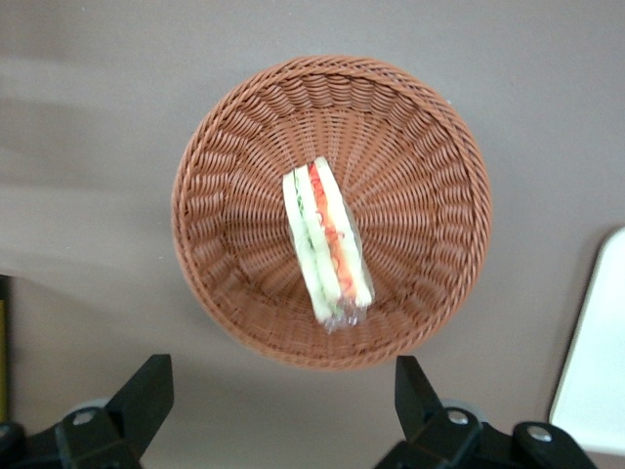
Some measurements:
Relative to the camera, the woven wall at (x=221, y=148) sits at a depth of 353 mm.
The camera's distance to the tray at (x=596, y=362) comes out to 427 mm.
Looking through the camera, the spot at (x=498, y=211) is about 393 mm away.
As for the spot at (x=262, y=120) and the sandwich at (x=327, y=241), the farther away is the spot at (x=262, y=120).
